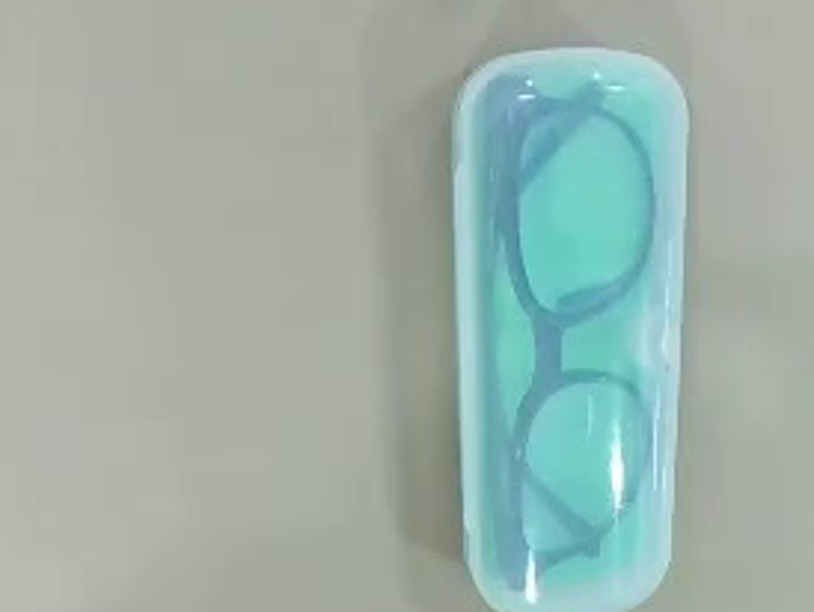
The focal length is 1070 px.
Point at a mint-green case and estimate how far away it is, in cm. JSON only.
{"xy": [565, 337], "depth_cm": 28.9}
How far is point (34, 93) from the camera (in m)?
0.246
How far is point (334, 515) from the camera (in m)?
0.311
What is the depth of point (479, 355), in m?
0.292
